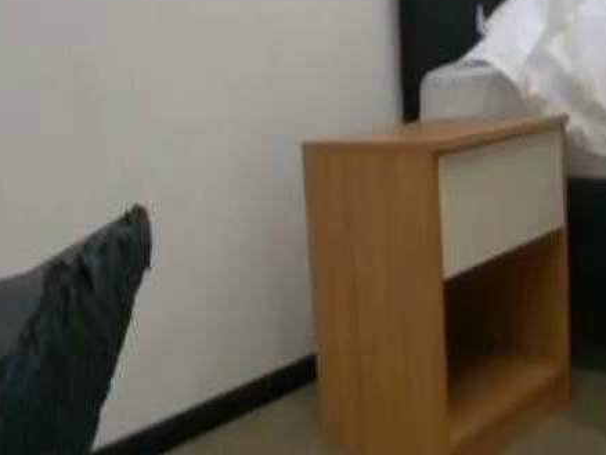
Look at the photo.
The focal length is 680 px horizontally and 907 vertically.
How far does point (378,333) lie from the point of view of this shot?
Approx. 1.16 m
Estimate depth: point (126,440).
Approx. 1.32 m
How far is point (393,44) from where the picture was taken?
Approx. 1.69 m
Is the gap between the camera and point (450,85) smaller than 3 m?
Yep
Looking at this photo, what's the depth of point (162,345)?
Approx. 1.36 m
Which sits closer to the camera, point (425,46) or point (554,340), in this frame?
Point (554,340)
Quick check: how far is point (126,440) from point (554,340)?
Approx. 0.84 m
I'd like to know the distance between point (393,44) and point (450,85).
Approx. 0.22 m
